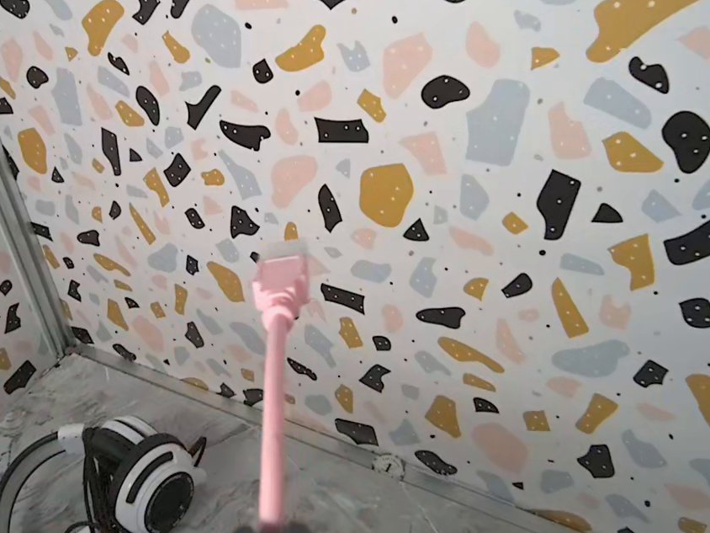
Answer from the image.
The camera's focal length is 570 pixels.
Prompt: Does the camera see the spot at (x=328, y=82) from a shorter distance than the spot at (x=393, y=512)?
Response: yes

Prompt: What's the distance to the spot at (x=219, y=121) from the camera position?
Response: approx. 57.7cm

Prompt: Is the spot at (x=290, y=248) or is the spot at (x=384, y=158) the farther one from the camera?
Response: the spot at (x=290, y=248)

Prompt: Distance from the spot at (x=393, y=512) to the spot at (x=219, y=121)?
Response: approx. 44.3cm

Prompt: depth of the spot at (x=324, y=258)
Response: approx. 61.8cm

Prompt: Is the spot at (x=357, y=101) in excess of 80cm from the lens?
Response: no

